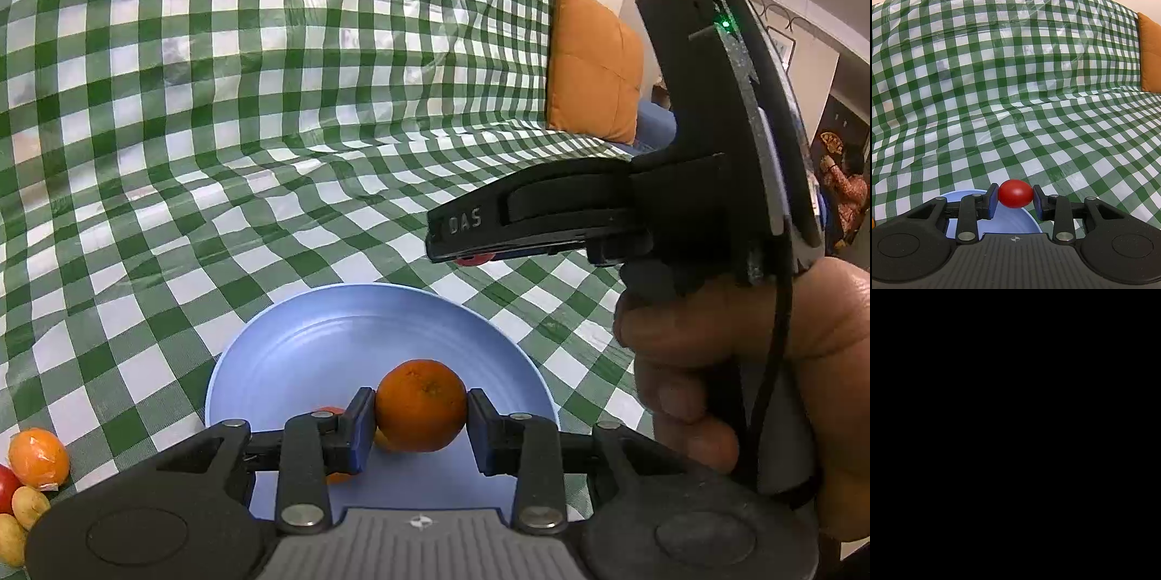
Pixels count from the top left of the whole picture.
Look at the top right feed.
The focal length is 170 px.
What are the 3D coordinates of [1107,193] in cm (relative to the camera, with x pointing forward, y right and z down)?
(23.7, 15.1, 8.0)

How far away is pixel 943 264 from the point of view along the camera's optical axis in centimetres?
3.9

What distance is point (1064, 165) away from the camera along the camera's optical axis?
0.938 feet

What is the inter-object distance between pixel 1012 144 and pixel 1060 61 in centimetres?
32.3

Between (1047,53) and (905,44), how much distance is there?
15.88 inches

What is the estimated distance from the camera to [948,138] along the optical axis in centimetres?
35.7

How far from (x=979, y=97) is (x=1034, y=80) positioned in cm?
17.0

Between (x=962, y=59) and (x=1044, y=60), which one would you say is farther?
(x=1044, y=60)

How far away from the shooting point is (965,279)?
0.112 ft

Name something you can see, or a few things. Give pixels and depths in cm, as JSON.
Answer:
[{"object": "red tomato", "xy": [1016, 194], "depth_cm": 12.6}]

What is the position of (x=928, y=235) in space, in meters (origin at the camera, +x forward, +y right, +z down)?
(0.051, -0.034, 0.035)

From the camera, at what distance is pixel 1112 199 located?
0.745 ft

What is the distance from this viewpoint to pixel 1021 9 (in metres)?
0.362

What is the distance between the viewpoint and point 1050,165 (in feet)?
0.946

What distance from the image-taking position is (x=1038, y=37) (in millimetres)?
413

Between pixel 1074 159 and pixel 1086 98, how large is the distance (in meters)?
0.266

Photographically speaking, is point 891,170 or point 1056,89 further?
point 1056,89

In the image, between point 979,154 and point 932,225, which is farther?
point 979,154
